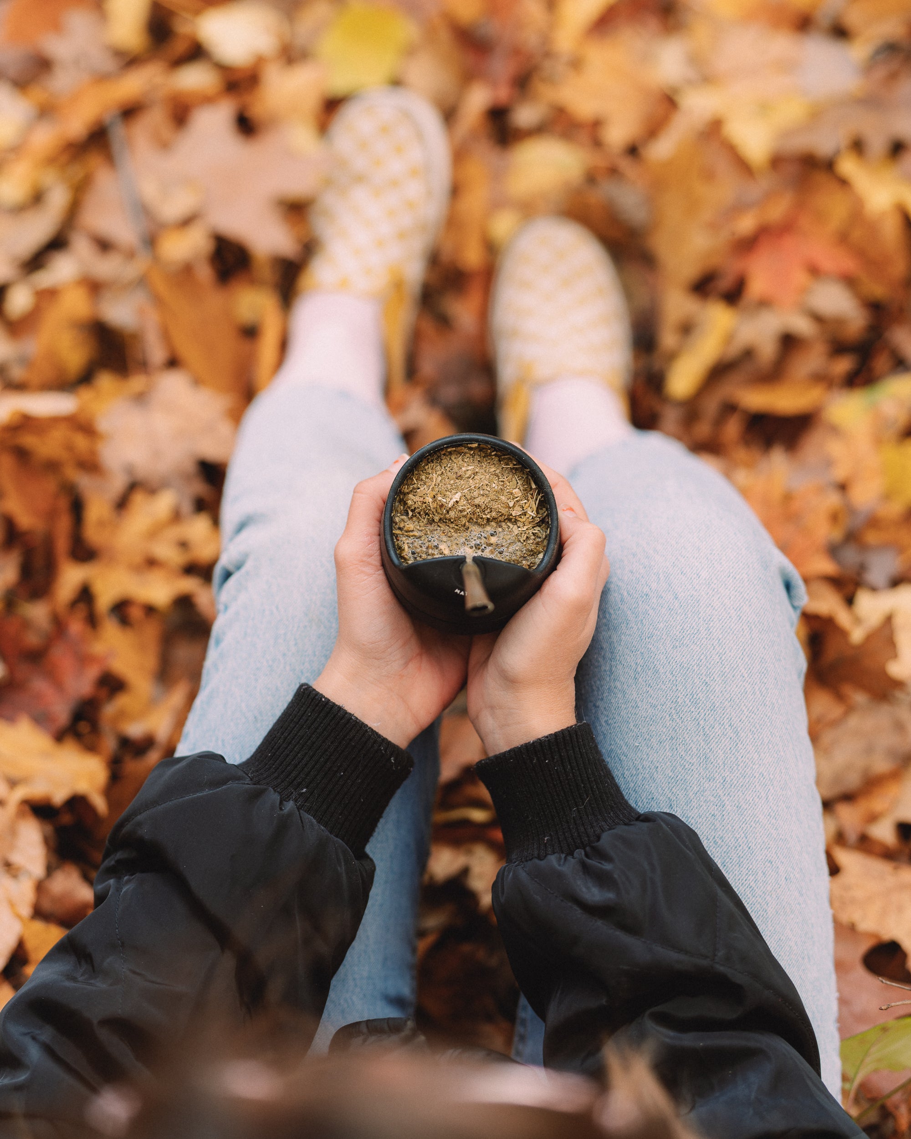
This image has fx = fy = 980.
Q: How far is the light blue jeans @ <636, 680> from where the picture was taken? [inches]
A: 18.8in
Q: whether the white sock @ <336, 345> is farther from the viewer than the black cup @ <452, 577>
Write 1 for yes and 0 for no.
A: 1
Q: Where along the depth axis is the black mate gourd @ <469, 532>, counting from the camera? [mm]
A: 414mm
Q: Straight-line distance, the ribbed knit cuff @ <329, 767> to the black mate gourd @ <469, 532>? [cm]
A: 12.7cm
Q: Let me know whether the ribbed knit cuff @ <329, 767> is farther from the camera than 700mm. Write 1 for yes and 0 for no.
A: 0
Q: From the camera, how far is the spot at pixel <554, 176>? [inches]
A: 33.6in
